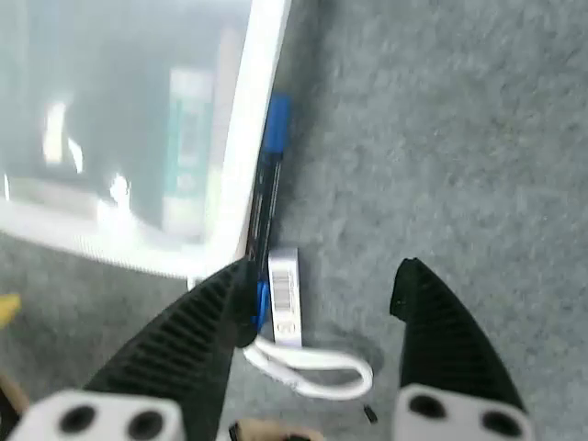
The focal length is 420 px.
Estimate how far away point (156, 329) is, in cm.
9.7
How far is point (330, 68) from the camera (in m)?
0.184
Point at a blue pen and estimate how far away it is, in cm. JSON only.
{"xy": [275, 138], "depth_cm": 19.4}
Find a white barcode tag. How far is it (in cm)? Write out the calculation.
Position in the image: (286, 298)
Edges: (271, 297), (300, 295)
Size in pixels = √((300 - 271)² + (297 - 295)²) = 29 px
Real size ≈ 1.6 cm
Depth = focal length · real size / size in pixels = 420 · 1.6 / 29 = 23.2 cm
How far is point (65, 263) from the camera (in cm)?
22.8
